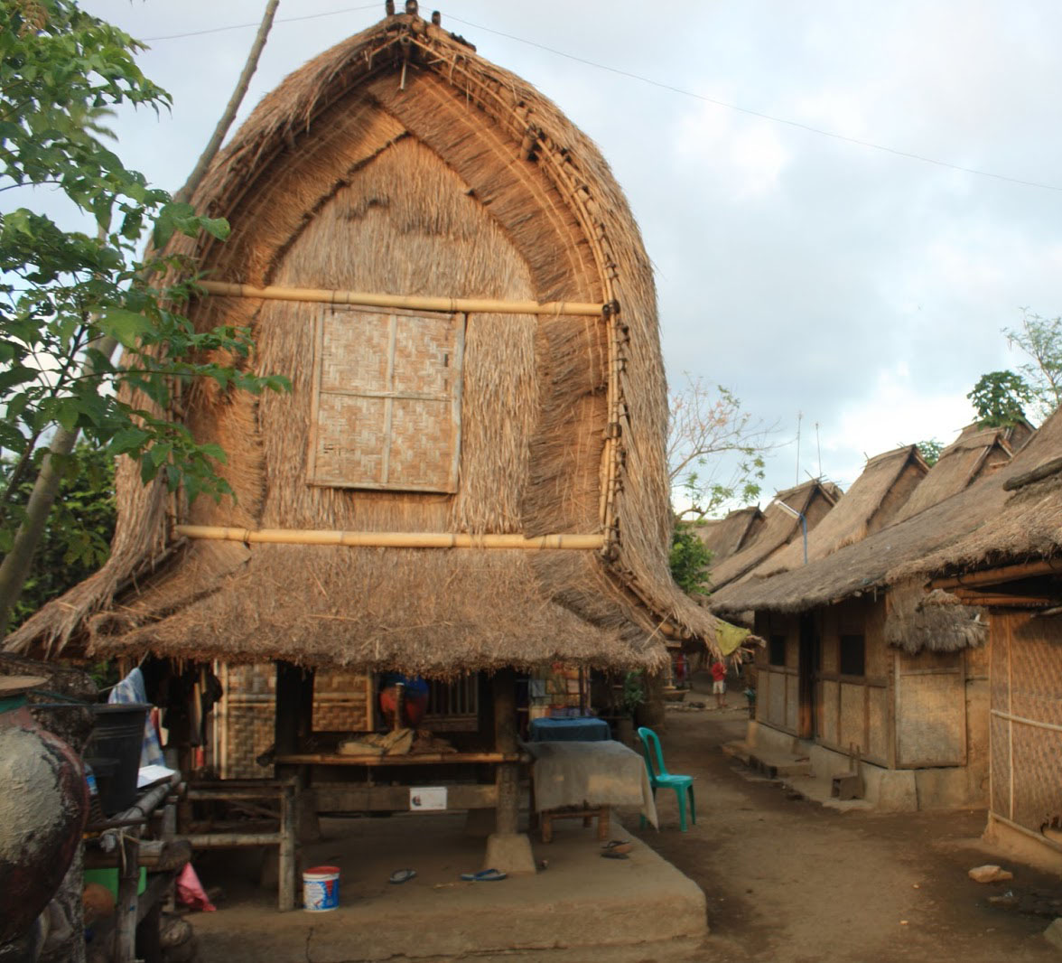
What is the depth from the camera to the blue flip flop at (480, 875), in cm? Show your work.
Edge pixels: (460, 876), (507, 875)
Real size across the view ≈ 31.1 cm
Size in pixels = √((507 − 460)² + (876 − 875)²) = 47 px
Focal length ≈ 980 px
Distance from the camera = focal length × real size ÷ size in pixels = 980 × 31.1 ÷ 47 = 648.5 cm
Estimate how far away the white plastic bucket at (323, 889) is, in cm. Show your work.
Edge pixels: (321, 866), (321, 912)
Real size across the view ≈ 28.2 cm
Size in pixels = 912 − 866 = 46 px
Distance from the camera = focal length × real size ÷ size in pixels = 980 × 28.2 ÷ 46 = 600.8 cm
